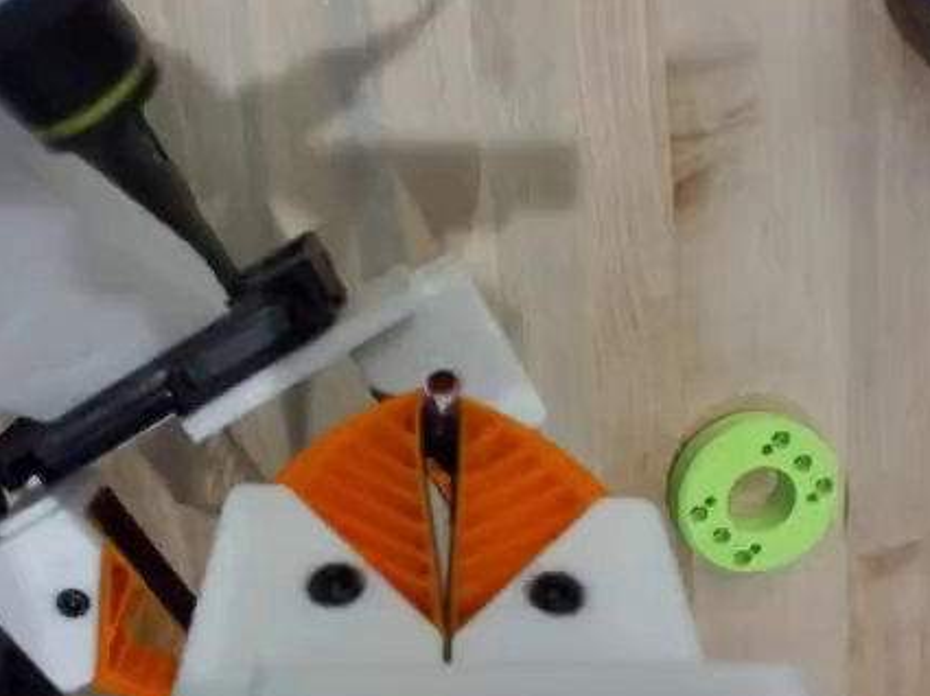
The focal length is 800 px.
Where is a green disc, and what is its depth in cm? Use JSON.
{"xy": [758, 454], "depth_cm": 41.5}
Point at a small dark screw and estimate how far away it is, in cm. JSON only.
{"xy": [335, 585], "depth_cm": 12.5}
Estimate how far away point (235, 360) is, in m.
0.21
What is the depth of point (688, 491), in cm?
41.9
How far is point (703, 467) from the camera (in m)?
0.42
